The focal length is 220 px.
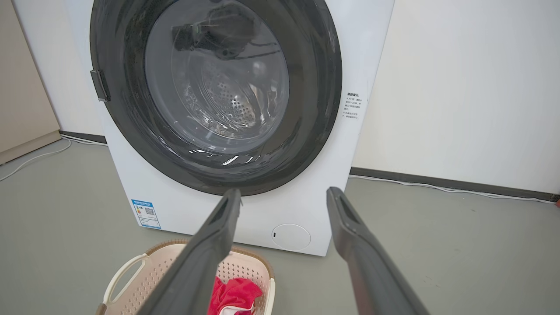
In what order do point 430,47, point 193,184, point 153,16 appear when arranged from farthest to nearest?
point 430,47 → point 193,184 → point 153,16

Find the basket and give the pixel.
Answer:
(127, 271)

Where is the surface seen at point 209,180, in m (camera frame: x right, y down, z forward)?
(-0.179, 0.015, 0.540)

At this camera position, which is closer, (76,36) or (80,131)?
(76,36)

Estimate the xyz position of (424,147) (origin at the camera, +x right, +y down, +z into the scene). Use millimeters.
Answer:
(685, -129, 1020)

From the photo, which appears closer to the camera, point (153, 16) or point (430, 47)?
point (153, 16)

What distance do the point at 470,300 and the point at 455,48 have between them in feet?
3.045

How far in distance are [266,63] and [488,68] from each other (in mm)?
1015

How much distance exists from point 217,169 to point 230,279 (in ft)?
0.902

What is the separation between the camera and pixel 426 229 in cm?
87.3

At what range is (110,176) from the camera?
1068mm

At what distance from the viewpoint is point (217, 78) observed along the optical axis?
486 millimetres

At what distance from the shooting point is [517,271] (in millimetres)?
695

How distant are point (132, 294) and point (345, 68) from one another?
638 millimetres

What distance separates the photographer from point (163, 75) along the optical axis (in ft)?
1.595

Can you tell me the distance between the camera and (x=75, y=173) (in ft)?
3.521

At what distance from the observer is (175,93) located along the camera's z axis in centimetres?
51.0

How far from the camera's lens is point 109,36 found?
417 mm
